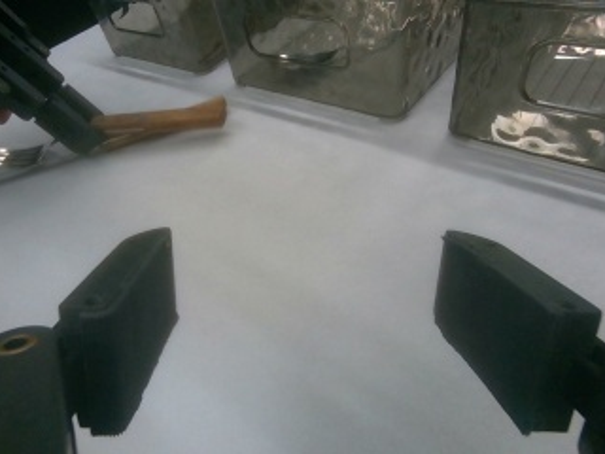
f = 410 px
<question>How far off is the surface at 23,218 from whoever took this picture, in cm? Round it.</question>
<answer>Approximately 25 centimeters.</answer>
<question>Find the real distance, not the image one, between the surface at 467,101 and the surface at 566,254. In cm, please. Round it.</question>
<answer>My estimate is 9 centimeters.</answer>
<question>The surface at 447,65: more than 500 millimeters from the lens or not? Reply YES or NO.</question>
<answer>NO</answer>
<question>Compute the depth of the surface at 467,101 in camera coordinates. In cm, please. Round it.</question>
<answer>Its depth is about 23 centimeters.</answer>
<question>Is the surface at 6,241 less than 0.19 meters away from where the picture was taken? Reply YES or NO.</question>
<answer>NO</answer>
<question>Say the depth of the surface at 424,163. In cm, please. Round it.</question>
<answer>Around 24 centimeters.</answer>
